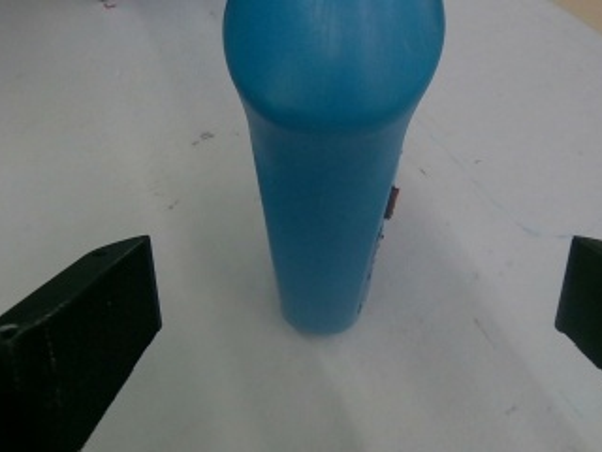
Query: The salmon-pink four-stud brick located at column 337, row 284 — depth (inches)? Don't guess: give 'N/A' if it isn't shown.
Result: N/A
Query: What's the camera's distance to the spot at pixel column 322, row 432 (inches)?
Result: 7.5 in
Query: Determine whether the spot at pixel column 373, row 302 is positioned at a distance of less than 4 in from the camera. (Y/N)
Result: N
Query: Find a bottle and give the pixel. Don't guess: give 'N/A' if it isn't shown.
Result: column 332, row 177
